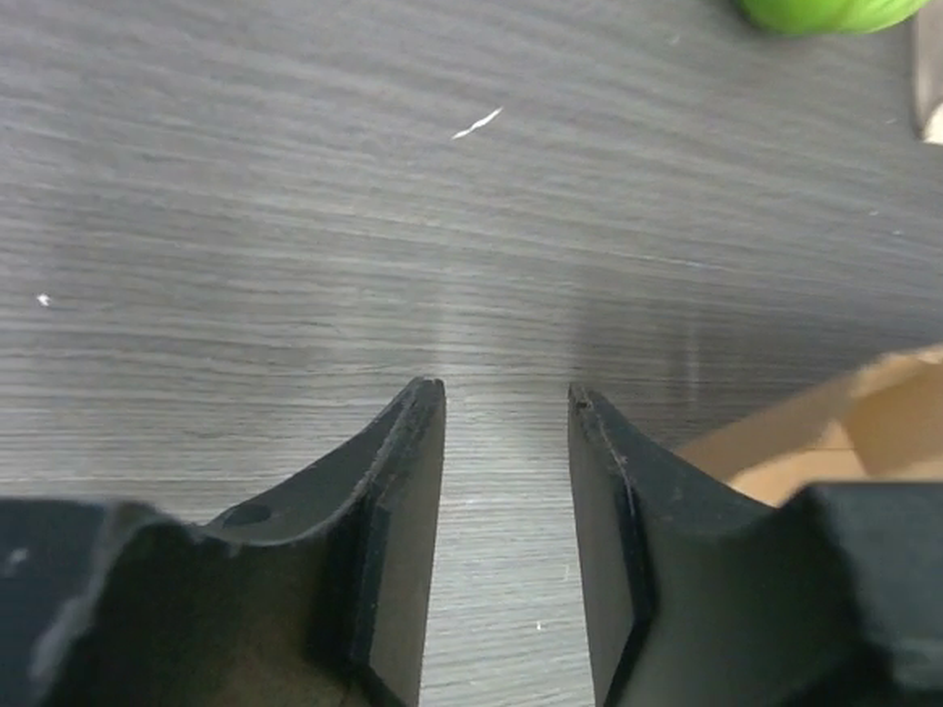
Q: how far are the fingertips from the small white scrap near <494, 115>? Around 14.6 centimetres.
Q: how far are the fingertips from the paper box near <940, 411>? Around 12.4 centimetres.
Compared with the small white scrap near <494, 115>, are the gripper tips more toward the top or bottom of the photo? Bottom.
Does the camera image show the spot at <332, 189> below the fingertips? No.
